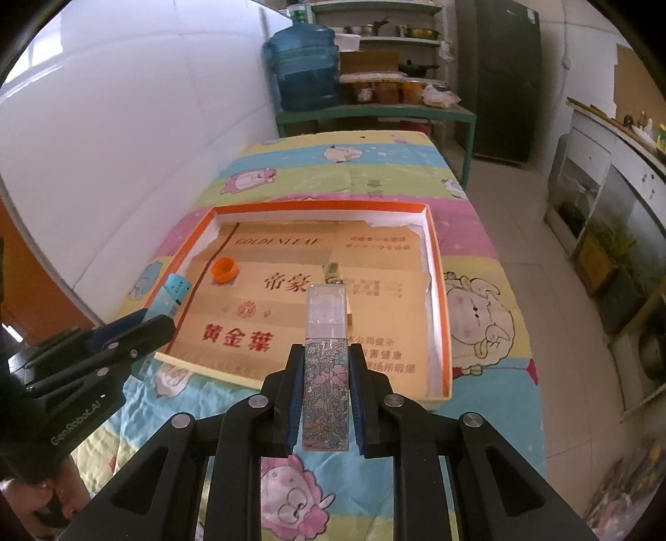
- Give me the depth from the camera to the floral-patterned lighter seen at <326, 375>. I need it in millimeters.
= 107
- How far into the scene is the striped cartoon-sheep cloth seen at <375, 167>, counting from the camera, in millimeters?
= 436
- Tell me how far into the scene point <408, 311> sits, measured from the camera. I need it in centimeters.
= 22.8
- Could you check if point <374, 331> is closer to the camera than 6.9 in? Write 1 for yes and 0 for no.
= 0
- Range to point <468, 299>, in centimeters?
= 23.0
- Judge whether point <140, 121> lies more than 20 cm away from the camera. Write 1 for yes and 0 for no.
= 1
